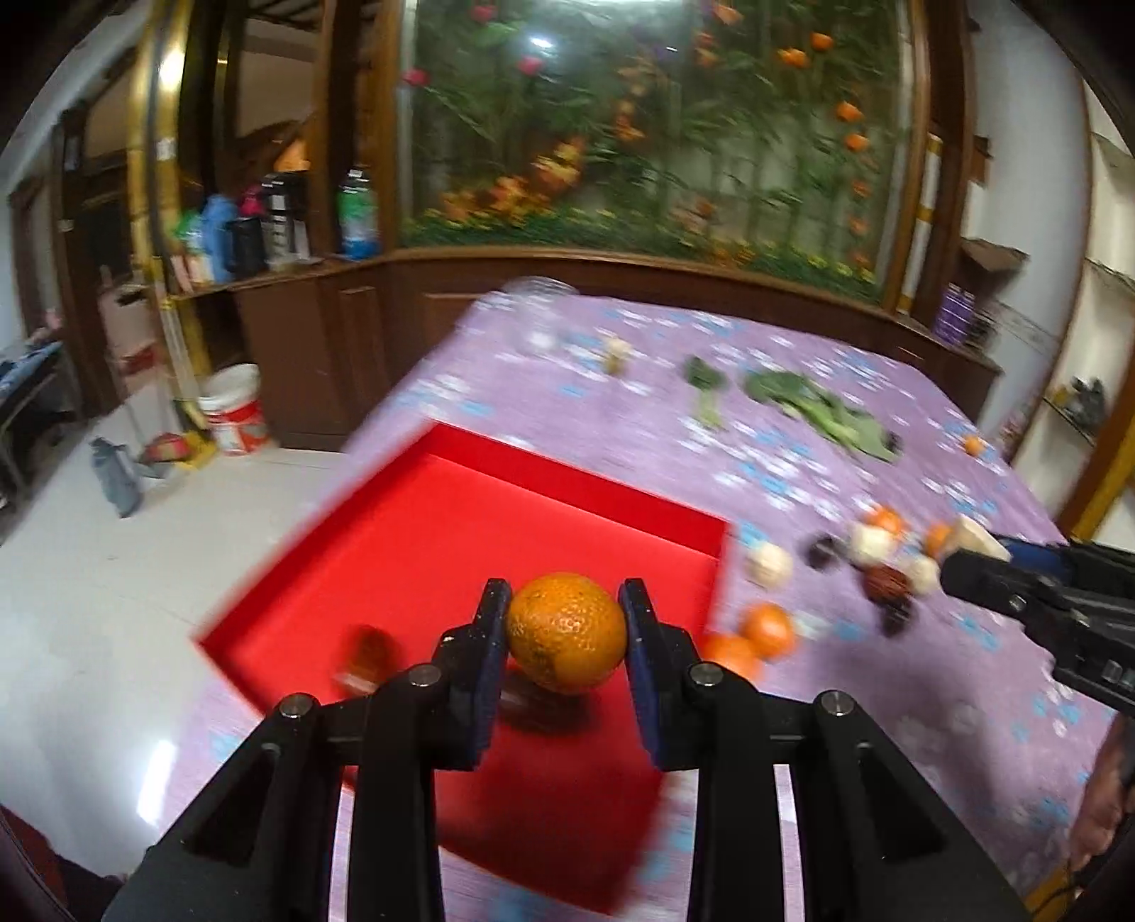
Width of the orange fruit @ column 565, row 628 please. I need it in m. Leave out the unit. 0.030
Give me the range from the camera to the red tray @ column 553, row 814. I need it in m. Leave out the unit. 0.153
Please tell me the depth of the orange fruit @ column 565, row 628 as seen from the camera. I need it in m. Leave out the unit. 0.096
